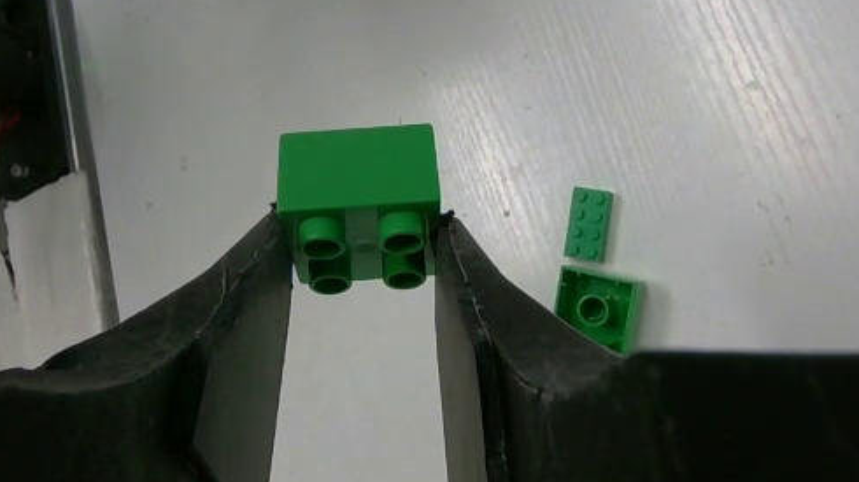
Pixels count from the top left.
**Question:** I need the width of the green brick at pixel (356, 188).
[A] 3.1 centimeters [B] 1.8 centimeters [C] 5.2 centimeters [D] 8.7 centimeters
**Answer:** A

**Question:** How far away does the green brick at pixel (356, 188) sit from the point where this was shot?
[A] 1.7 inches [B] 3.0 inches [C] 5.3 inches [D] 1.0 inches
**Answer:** C

